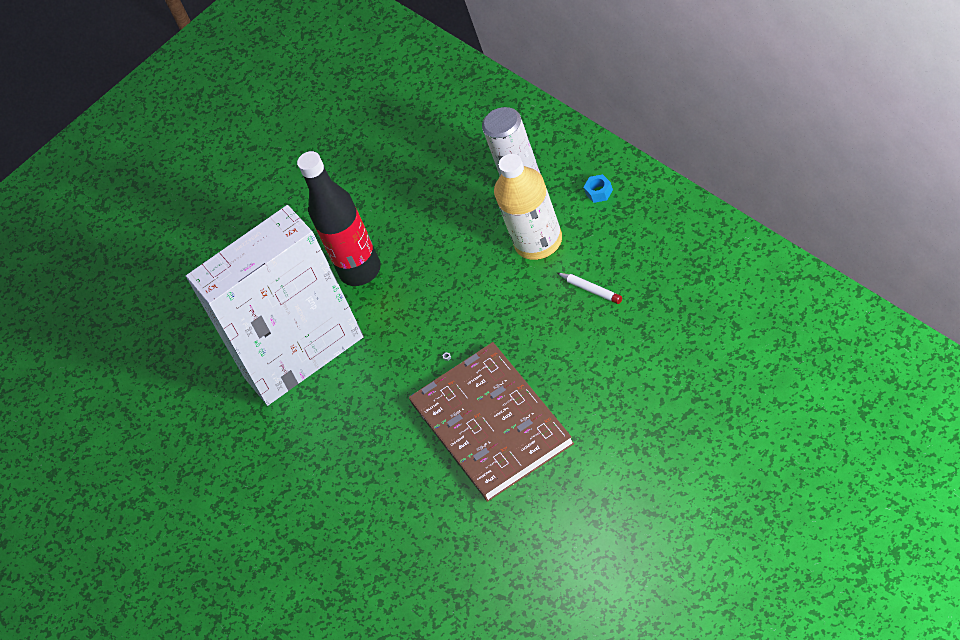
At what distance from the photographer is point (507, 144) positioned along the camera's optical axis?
2.941m

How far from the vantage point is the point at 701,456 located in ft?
8.916

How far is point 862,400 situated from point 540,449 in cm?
39.9

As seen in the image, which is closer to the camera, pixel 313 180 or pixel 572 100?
pixel 313 180

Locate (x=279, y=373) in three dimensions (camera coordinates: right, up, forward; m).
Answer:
(-0.262, -0.070, 2.902)

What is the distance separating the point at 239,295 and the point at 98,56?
2.039 m

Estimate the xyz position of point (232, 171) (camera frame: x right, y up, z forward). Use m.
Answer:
(-0.355, 0.213, 3.195)

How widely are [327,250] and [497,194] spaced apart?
249mm

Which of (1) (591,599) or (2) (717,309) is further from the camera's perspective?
(2) (717,309)

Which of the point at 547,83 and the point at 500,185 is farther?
the point at 547,83

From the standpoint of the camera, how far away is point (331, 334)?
2915 millimetres

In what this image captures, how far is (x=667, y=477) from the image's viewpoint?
8.897 feet

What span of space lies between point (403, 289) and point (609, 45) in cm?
73.6

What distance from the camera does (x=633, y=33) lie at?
135.11 inches

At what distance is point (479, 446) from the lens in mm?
2786

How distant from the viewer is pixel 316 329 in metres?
2.892

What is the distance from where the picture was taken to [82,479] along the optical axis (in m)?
2.931
